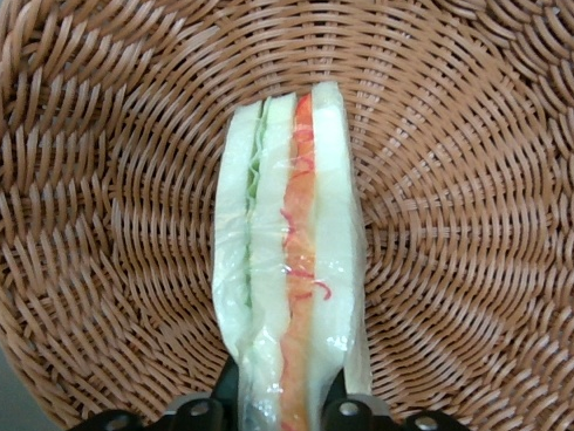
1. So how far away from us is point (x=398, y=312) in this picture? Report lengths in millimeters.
222
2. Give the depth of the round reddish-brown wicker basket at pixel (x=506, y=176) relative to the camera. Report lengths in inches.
8
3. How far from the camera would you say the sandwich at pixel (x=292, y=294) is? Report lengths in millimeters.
139
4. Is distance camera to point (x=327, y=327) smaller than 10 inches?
Yes.
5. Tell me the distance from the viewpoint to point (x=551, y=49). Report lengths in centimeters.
17
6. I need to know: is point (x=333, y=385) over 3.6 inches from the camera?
Yes.
